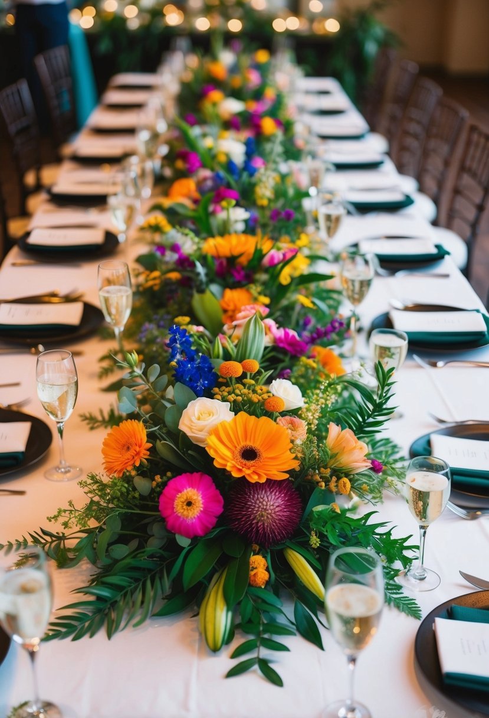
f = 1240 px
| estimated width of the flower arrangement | 2.3 ft |
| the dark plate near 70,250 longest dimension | 0.8 ft |
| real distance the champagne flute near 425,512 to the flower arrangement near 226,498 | 1.1 ft |
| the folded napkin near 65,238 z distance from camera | 10.5 ft |
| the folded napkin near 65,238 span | 0.7 ft |
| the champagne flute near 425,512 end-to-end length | 0.7 ft |
